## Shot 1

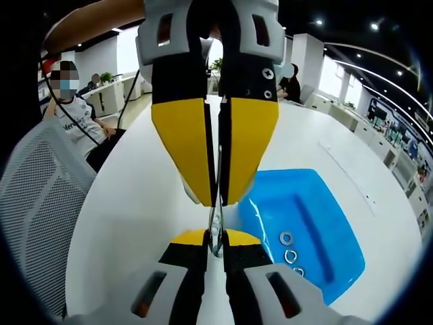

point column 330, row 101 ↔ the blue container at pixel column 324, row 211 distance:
337.3 centimetres
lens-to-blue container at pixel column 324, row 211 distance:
14.5 centimetres
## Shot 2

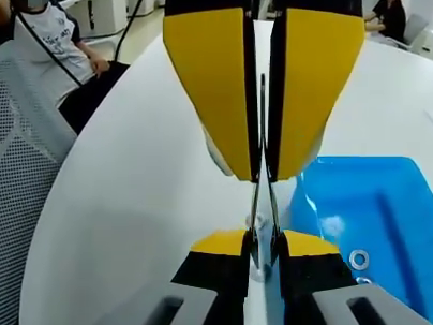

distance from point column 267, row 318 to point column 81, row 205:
18.6 centimetres
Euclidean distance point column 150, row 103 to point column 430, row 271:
36.5 centimetres
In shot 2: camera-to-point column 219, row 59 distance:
5.0 centimetres
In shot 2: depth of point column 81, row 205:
19.1 centimetres
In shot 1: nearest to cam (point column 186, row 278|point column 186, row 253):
Point column 186, row 278
